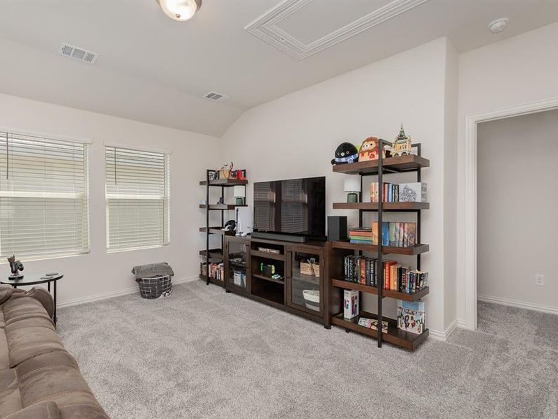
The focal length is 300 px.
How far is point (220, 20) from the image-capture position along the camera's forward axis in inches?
92.0

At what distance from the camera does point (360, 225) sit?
3054 millimetres

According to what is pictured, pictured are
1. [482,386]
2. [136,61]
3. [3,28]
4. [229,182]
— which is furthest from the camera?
[229,182]

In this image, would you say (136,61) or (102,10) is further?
(136,61)

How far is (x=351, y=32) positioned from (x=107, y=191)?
11.1ft

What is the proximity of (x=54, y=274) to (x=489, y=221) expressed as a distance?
494 centimetres

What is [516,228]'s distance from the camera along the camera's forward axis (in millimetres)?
3550

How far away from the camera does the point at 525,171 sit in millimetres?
3479

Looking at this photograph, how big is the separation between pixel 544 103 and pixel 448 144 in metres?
0.75

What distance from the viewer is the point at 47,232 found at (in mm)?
3421

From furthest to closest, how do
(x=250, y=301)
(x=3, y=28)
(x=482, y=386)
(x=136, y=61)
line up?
(x=250, y=301)
(x=136, y=61)
(x=3, y=28)
(x=482, y=386)

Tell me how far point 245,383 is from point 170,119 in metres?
3.58

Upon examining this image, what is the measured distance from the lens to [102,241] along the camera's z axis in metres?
3.80

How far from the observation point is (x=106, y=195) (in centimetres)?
384

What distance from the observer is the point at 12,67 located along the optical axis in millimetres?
2808

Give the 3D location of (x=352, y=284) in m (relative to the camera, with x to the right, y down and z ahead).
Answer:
(0.68, 0.69, 2.78)

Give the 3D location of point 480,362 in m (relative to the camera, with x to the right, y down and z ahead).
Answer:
(1.51, 1.15, 2.30)

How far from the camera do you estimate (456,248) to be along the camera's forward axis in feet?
9.64

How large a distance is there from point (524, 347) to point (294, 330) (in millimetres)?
1897

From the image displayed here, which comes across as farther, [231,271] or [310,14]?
[231,271]

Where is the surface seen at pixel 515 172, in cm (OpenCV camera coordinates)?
(273, -42, 354)

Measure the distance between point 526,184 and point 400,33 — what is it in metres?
2.34

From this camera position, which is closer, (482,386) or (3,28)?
(482,386)
